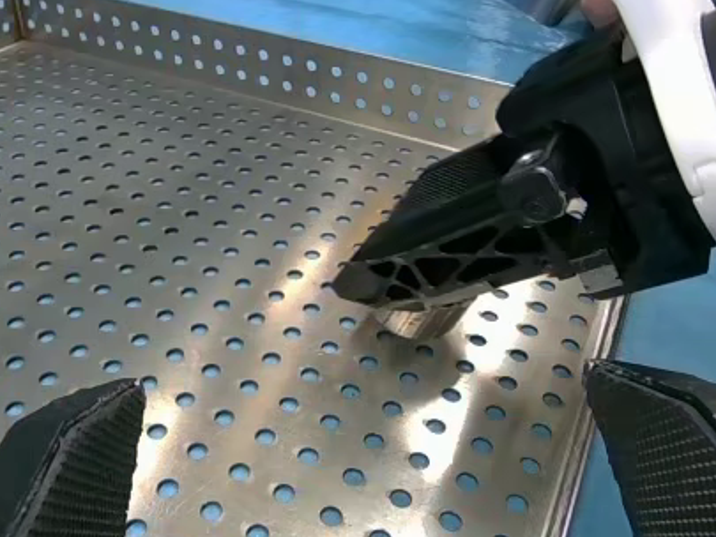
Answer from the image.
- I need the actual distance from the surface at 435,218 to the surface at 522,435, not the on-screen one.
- 3.2 in.
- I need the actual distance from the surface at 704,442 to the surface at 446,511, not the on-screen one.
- 5.3 in.
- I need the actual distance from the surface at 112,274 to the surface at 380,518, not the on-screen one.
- 5.7 in.
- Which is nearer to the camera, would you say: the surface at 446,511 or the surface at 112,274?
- The surface at 446,511.
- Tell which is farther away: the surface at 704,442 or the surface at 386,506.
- The surface at 386,506.
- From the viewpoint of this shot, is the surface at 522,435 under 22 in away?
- Yes.
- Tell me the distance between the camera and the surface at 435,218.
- 7.5 in.
